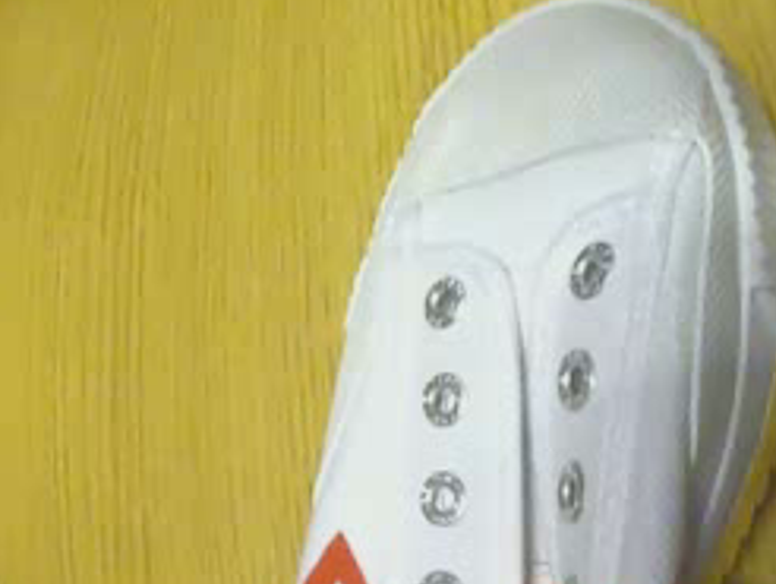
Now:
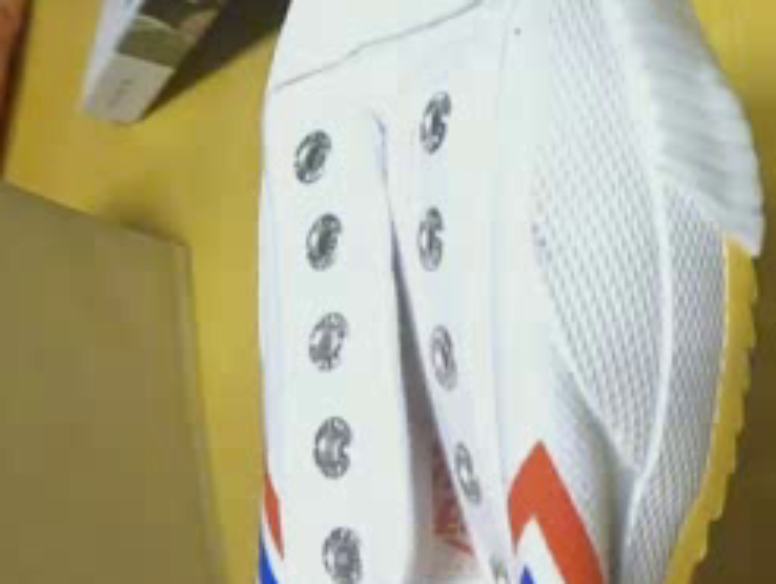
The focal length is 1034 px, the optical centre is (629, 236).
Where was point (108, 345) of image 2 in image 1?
out of view
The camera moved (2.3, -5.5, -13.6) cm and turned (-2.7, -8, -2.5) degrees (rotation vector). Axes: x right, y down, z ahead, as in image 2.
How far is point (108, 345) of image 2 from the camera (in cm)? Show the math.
Match in image 1: out of view, so can't triangulate
Estimated depth: about 42.7 cm
